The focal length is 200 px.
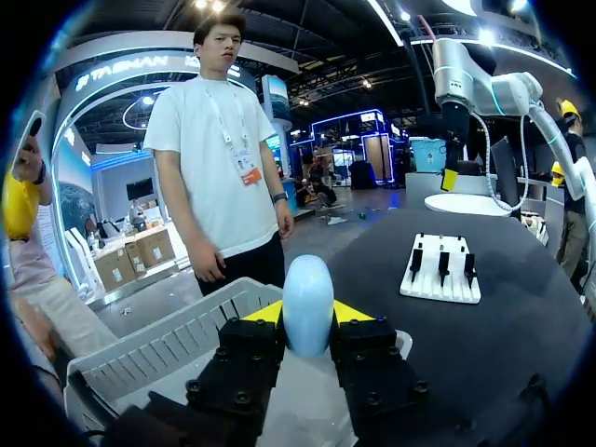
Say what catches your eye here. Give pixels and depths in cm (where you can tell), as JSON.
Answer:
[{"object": "black table", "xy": [521, 326]}, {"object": "white board", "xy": [447, 284], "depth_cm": 27.6}, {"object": "grey box", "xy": [158, 347], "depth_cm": 15.4}, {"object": "pale blue earbud case", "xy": [309, 291]}]

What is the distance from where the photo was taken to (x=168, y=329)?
0.559 feet

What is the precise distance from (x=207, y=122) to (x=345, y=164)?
18.958 feet

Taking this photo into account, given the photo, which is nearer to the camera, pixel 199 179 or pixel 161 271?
pixel 199 179

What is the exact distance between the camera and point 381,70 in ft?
12.100

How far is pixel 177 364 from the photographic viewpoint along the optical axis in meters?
0.169

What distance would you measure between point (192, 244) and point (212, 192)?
0.157 meters

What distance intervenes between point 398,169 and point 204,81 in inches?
215.97

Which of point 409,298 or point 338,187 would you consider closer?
point 409,298

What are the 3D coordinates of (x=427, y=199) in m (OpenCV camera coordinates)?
(0.810, -0.190, 1.127)

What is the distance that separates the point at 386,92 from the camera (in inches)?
185.56

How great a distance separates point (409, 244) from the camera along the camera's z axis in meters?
0.487

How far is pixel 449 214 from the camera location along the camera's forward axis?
681mm

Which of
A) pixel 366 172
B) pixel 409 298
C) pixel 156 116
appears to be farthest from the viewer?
pixel 366 172

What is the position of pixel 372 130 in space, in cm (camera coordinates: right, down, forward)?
(195.2, -292.2, 515.3)

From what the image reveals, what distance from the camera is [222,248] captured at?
0.531m

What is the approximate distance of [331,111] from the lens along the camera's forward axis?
19.059 feet

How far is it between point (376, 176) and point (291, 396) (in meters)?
5.867
